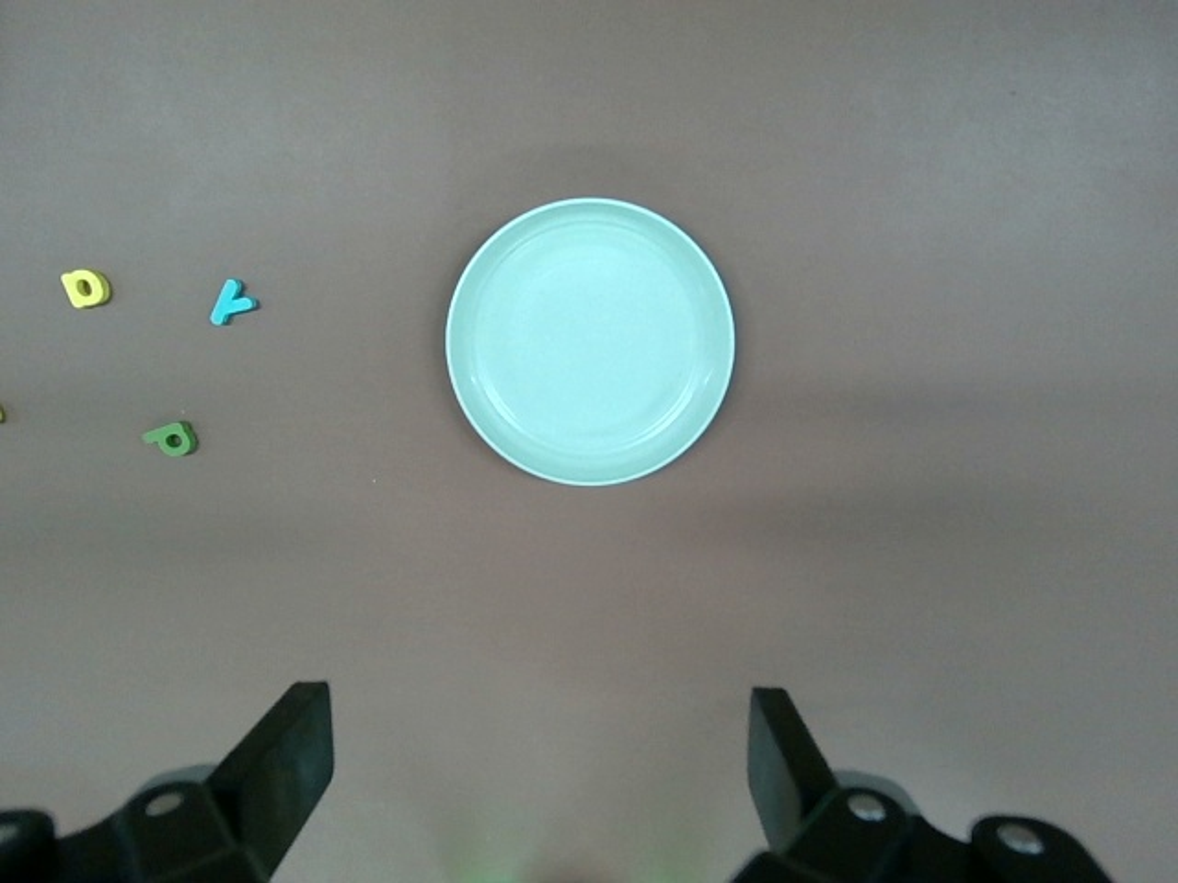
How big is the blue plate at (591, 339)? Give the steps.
Actual span ≈ 19.7 cm
Opposite edges: (446, 342), (733, 342)
Span in the image = 733 − 446 = 287 px
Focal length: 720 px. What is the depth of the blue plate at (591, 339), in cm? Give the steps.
Distance = focal length × actual span ÷ span in the image = 720 × 19.7 ÷ 287 = 49.4 cm
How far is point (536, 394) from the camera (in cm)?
51.5
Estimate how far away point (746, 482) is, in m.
0.54
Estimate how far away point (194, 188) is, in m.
0.48
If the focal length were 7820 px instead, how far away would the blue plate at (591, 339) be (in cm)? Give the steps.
Distance = focal length × actual span ÷ span in the image = 7820 × 19.7 ÷ 287 = 536.8 cm
